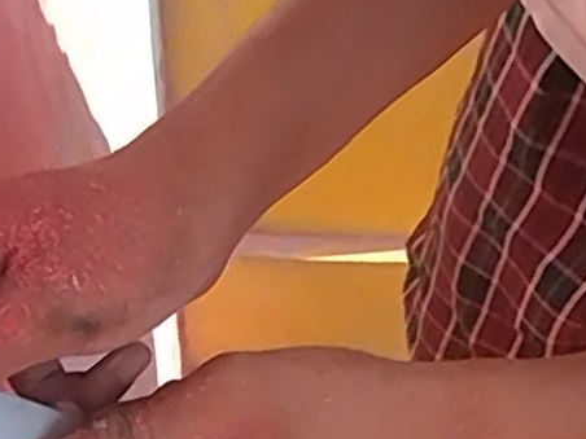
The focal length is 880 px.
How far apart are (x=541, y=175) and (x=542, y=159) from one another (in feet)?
0.04

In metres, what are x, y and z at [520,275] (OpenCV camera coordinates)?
(0.165, 0.042, 0.657)

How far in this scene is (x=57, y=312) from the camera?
0.707 feet

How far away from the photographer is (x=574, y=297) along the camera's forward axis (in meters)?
0.62

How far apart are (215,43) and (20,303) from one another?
790 mm

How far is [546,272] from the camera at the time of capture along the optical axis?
633 millimetres

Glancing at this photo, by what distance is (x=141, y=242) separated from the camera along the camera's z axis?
0.23 meters

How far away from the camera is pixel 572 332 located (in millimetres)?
634

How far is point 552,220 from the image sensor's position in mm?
616

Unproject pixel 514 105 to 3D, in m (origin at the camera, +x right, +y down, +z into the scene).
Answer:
(0.143, -0.072, 0.604)

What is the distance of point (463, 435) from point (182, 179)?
0.11 m

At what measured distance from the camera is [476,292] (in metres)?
0.73

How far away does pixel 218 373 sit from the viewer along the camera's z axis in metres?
0.24

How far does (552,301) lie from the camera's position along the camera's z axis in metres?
0.64

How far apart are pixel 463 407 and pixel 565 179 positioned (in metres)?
0.38

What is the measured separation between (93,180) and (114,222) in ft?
0.05

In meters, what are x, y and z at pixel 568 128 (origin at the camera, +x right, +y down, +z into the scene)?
(0.173, -0.055, 0.587)
